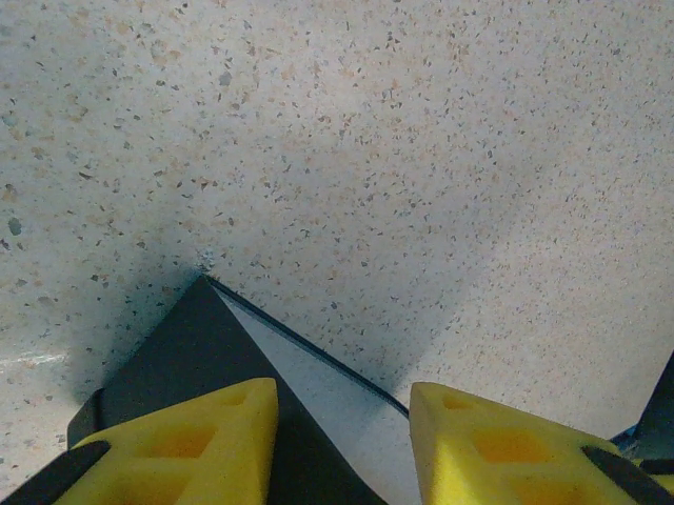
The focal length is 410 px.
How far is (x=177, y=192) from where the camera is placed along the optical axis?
15.4 cm

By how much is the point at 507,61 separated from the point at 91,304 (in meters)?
0.227

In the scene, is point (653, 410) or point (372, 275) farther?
point (653, 410)

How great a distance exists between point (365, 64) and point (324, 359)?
148 millimetres

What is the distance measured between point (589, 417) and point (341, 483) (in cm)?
52.2

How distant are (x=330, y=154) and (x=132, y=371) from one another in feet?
0.394

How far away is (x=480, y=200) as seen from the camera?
24.4cm

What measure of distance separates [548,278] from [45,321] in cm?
31.8

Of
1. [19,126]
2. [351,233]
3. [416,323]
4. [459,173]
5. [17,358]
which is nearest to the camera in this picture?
[19,126]

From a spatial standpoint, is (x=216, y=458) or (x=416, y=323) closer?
(x=216, y=458)

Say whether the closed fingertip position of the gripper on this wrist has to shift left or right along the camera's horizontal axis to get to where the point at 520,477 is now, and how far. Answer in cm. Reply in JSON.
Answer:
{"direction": "right", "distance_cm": 2.4}

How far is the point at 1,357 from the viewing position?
0.143 meters

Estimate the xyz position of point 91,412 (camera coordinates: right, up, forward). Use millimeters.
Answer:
(-93, -61, 154)

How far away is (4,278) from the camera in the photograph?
13.5cm

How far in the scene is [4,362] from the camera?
0.143 metres

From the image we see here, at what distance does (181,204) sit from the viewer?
6.13 inches

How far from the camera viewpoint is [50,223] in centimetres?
13.6

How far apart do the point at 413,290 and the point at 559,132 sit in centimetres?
14.1

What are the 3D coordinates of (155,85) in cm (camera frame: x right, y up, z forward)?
(-6.1, 5.6, 13.8)

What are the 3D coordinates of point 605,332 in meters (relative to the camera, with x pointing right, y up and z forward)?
(0.274, -0.083, 0.415)

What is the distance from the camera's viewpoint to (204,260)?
0.553 feet

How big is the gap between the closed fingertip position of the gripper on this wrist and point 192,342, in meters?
0.073

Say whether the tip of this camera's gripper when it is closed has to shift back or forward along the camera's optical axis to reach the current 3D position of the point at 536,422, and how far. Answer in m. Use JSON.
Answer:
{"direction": "back", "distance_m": 0.023}

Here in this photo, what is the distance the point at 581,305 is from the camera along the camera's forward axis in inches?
14.39

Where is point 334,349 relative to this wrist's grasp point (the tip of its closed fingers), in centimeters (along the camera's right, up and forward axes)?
(-0.3, -1.9, 13.1)

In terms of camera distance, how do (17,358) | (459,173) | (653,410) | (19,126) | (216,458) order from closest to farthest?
(216,458) → (19,126) → (17,358) → (459,173) → (653,410)

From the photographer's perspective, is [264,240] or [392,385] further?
[392,385]
